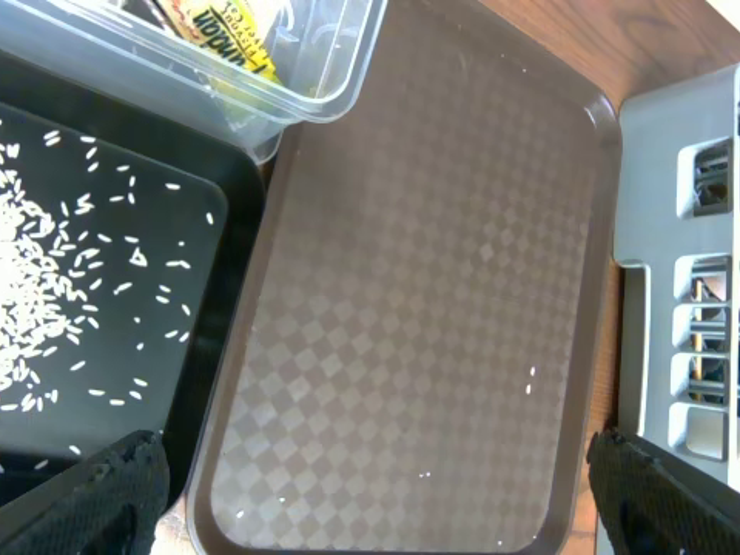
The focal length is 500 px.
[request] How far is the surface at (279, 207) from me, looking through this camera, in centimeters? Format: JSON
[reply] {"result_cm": 30.0}
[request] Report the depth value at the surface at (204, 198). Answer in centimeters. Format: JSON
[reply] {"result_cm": 28.3}
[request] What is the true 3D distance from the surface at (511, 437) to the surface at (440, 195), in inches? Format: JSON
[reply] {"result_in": 7.6}
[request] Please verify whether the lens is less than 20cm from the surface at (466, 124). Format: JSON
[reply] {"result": false}
